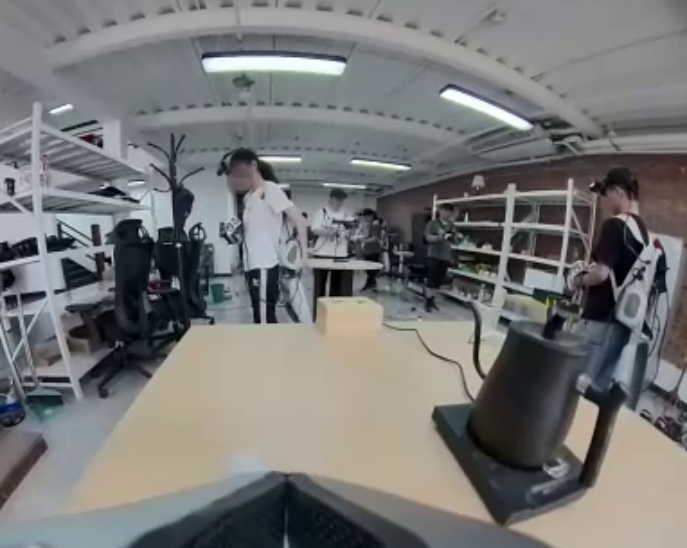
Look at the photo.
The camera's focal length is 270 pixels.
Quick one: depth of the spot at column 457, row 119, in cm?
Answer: 381.9 cm
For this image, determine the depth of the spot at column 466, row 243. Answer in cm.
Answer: 492.7 cm
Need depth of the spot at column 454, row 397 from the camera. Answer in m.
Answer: 0.457 m
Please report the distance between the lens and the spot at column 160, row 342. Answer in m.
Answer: 2.002 m
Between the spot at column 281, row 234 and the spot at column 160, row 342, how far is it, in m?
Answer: 1.489 m
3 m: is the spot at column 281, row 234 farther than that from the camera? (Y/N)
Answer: N
